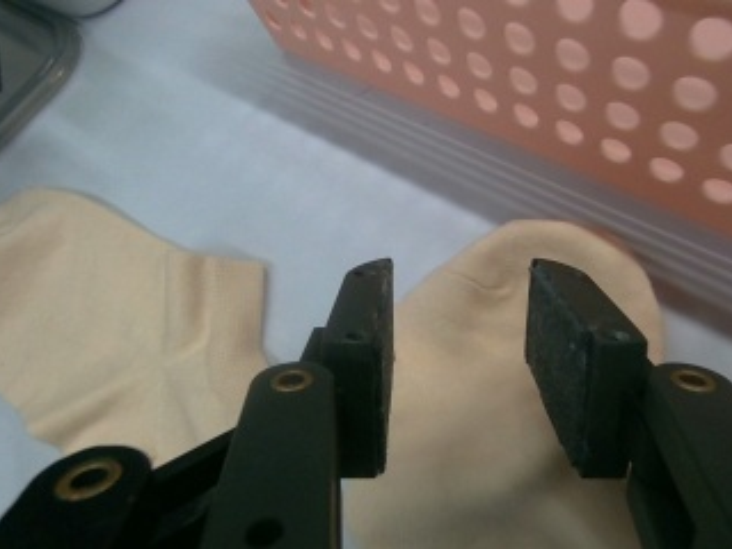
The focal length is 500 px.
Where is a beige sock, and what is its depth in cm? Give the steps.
Location: (97, 321)
Edge pixels: (56, 445), (138, 229)
Size in pixels = sqrt((138 - 56)^2 + (445 - 229)^2) = 231 px
Physical size: about 8.5 cm
Distance = focal length * physical size / size in pixels = 500 * 8.5 / 231 = 18.4 cm
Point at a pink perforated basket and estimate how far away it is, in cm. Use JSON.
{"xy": [717, 106], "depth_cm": 11.1}
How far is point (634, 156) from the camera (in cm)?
14.4
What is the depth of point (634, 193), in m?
0.159
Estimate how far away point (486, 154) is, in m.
0.184
